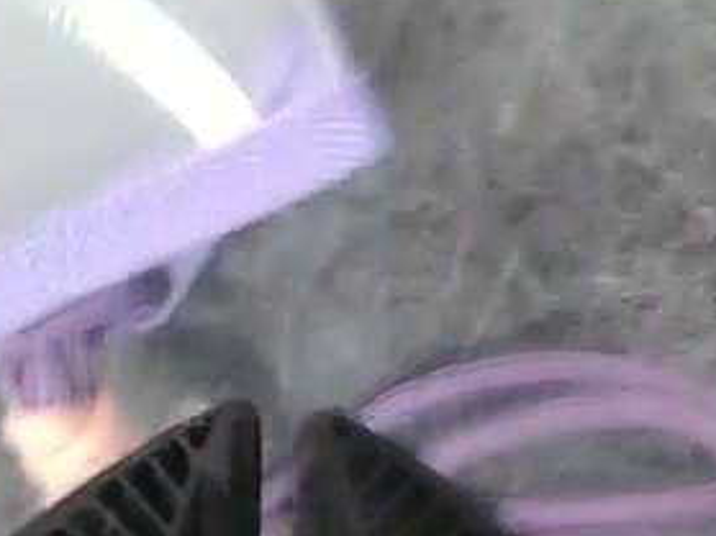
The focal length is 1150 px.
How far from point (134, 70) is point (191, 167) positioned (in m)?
0.045

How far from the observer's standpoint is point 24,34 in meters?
0.172

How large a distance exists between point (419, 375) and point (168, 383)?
40 mm

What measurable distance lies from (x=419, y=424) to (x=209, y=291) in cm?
4.0

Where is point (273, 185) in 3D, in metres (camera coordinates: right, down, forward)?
(-0.010, -0.010, 0.134)

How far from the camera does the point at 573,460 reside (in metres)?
0.189

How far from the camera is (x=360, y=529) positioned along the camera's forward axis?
10.8 cm

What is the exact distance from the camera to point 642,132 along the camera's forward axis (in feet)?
0.580

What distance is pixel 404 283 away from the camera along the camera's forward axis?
0.596 ft

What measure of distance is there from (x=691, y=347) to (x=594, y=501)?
3.0 cm

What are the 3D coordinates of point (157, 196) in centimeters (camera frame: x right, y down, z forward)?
(-2.3, -0.8, 13.5)

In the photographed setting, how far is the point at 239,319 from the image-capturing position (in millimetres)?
182

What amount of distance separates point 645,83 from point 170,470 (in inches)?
3.83

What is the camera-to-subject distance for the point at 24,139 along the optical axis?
0.576 feet

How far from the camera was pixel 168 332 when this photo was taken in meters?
0.183

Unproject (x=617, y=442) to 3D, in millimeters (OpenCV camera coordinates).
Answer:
(42, 28, 188)

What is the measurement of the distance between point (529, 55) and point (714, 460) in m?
0.073

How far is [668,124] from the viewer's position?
0.177 m
